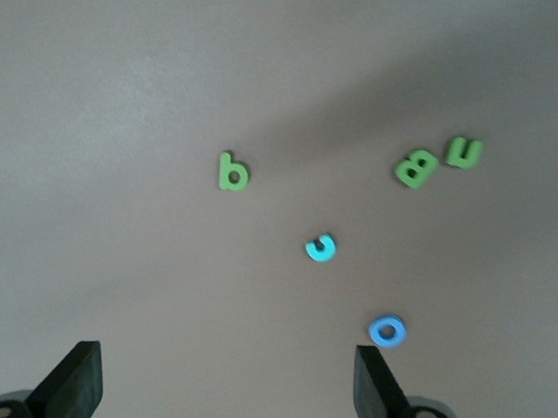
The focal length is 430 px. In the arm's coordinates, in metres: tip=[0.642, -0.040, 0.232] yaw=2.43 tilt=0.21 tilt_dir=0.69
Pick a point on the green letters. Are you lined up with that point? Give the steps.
Green letters: at (233, 172)
Where the gripper would land: (252, 197)
Gap right in the image ≈ -0.017 m
Gap up in the image ≈ 0.024 m
Image right, in the arm's axes = (cos(yaw), sin(yaw)) = (cos(2.43), sin(2.43)) = (-0.757, 0.653)
Image up, in the arm's axes = (-sin(yaw), cos(yaw)) = (-0.653, -0.757)
Move = gap right * image right + gap up * image up = -0.017 * (-0.757, 0.653) + 0.024 * (-0.653, -0.757) = (-0.003, -0.029) m
Goal = tip + move = (0.642, -0.040) + (-0.003, -0.029) = (0.639, -0.069) m
Length of the move = sqrt((-0.003)^2 + (-0.029)^2) = 0.029 m
Lined up (within 0.02 m)? 0.029 >= 0.02, so no
